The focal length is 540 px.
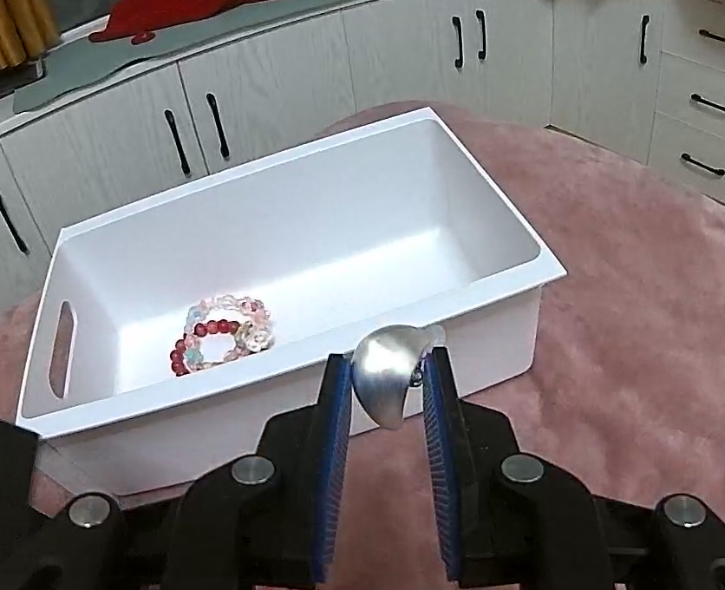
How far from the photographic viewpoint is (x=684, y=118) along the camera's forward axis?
1140 mm

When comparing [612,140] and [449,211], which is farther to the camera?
[612,140]

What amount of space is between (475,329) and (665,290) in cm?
15.3

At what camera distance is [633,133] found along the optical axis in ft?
4.301

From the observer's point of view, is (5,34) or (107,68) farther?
(5,34)

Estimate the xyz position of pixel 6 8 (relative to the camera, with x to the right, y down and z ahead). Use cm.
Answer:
(-86.8, -64.4, 92.2)

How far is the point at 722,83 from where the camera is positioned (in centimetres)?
98.9

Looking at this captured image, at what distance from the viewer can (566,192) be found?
39.9 centimetres

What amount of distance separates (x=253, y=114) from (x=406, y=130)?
72.0cm

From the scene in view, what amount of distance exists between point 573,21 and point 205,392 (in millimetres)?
1454

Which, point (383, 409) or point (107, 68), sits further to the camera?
point (107, 68)

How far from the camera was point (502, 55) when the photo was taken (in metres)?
1.281

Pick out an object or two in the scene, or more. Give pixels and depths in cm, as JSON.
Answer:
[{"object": "white bin", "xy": [477, 349], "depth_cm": 27.9}]

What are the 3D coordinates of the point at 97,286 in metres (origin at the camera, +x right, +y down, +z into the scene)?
(-0.205, -0.002, 0.376)

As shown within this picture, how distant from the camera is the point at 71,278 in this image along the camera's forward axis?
1.150 ft

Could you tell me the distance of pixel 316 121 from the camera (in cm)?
108.2

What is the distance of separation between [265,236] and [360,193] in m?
0.077

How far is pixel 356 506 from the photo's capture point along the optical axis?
275 millimetres
